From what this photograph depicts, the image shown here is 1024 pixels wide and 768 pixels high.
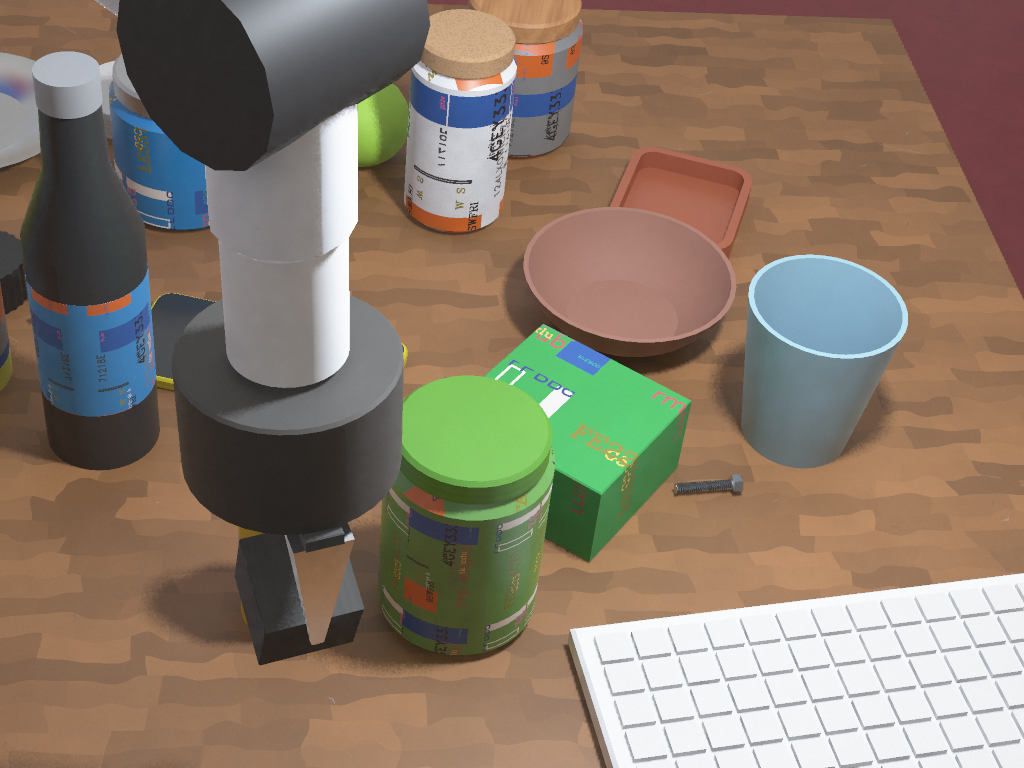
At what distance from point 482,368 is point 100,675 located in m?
0.30

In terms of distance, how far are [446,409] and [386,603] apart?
0.367 ft

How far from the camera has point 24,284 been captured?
99.7 centimetres

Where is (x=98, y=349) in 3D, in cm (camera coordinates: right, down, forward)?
(-20.7, -1.7, 85.2)

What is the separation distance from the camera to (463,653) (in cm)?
83.1

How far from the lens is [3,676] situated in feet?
2.65

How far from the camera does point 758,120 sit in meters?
1.21

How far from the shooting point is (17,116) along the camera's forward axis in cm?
113.3

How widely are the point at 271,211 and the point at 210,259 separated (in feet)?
1.74

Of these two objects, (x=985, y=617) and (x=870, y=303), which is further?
(x=870, y=303)

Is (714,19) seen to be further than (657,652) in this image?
Yes

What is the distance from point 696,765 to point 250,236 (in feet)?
1.22

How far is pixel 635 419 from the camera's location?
2.945 ft

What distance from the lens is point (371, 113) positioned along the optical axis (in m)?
1.09

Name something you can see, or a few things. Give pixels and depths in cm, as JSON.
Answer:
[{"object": "bolt", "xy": [714, 485], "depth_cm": 93.2}, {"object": "bottle", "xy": [87, 279], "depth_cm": 82.1}]

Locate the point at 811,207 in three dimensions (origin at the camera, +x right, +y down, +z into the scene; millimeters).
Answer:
(201, -118, 1142)

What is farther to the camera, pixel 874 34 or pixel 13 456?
pixel 874 34

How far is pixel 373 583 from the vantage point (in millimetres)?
868
